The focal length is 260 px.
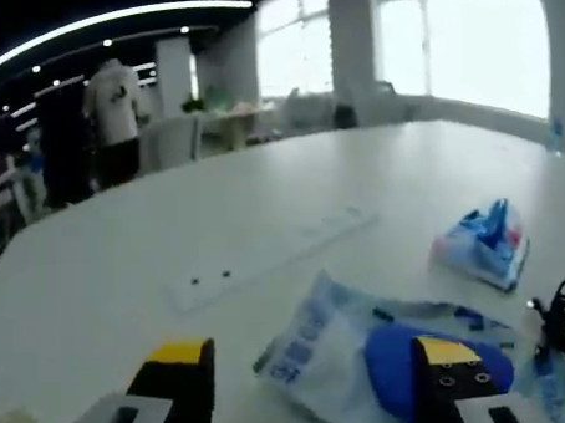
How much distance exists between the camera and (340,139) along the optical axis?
0.868 meters

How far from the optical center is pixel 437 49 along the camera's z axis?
171.8 cm

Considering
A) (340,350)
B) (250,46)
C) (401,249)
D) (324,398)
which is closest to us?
(324,398)

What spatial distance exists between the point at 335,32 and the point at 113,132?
2567 millimetres

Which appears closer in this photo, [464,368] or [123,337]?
[464,368]

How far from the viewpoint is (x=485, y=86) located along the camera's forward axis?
1485mm

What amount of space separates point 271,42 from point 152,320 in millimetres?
4344

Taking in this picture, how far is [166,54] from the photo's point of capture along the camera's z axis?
4253 mm

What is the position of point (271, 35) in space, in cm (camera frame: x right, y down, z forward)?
(-23.9, -278.3, 350.1)

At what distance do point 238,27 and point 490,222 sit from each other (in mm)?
5357

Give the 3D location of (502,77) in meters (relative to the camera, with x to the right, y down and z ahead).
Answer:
(1.669, -1.112, 1.326)

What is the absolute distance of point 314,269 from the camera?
25.1 centimetres

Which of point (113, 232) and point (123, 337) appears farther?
point (113, 232)

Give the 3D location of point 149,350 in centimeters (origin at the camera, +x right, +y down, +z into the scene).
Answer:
(-11.0, 10.7, 17.1)

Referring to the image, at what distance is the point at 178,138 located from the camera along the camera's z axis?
134.1 centimetres

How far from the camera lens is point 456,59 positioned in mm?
1614

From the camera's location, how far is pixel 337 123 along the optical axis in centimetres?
228.3

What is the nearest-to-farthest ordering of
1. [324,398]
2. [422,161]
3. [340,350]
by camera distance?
[324,398], [340,350], [422,161]

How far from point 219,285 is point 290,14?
403.7cm

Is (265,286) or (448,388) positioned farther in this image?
(265,286)

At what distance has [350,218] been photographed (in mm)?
338

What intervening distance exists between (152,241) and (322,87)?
3.260 m

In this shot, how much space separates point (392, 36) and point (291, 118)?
53.56 inches
